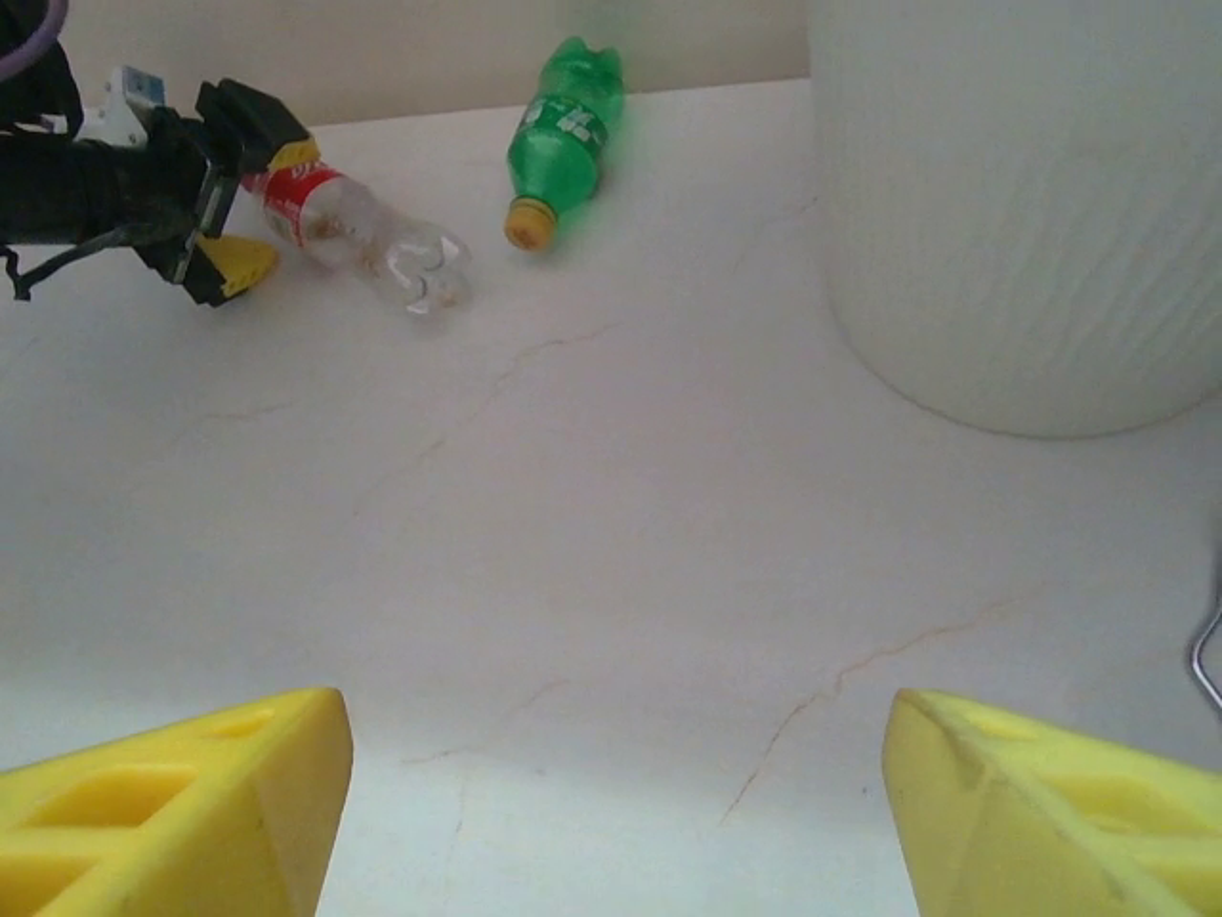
To stop the green plastic bottle at (x=575, y=109) from being pushed sideways into the white red-banded bottle at (x=316, y=209), which side of the green plastic bottle at (x=575, y=109) should a stopper go on, left or right, as the camera sees it?
Answer: left
If the robot finishes with the green plastic bottle at (x=575, y=109) and moves on to the white red-banded bottle at (x=316, y=209), is its sideways motion in the image to the left or right?
Answer: left
